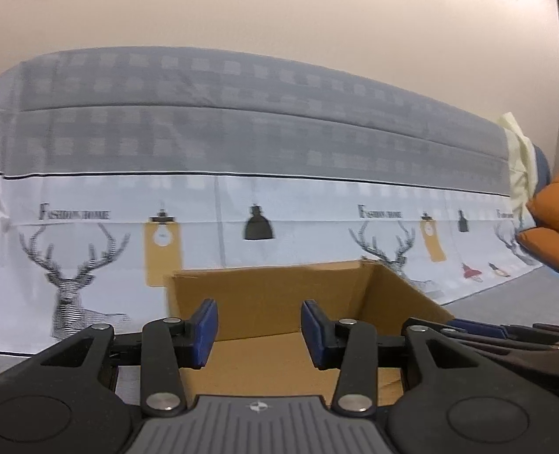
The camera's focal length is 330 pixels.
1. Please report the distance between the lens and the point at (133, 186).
0.518 meters
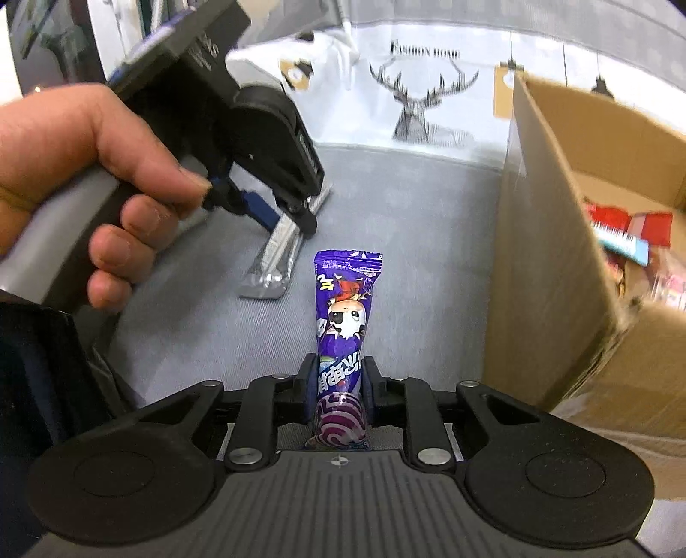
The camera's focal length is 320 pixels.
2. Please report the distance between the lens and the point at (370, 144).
0.429 meters
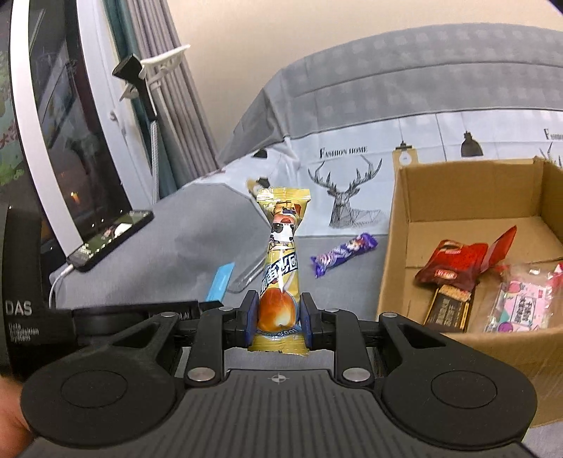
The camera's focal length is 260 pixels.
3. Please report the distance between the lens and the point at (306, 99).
0.676 meters
